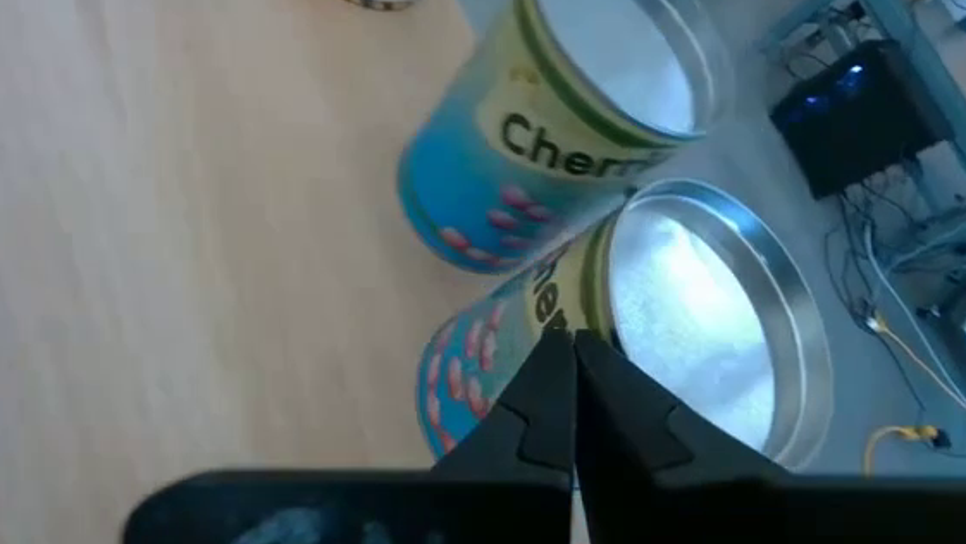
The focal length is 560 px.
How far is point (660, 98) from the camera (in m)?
0.142
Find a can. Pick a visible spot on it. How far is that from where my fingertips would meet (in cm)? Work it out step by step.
Where the fingertips would meet: pixel (565, 356), depth ≈ 10.9 cm
Can: pixel (591, 86), depth ≈ 12.9 cm
Ahead = object depth - fingertip depth = 12.9 - 10.9 = 2.0 cm
Right of the fingertips ≈ 0.8 cm
Down from the fingertips ≈ -5.9 cm
Total distance = √(ahead² + right² + down²) = √(2.0² + 0.8² + (-5.9)²) = 6.3 cm
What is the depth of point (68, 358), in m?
0.137
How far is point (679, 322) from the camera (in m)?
0.135
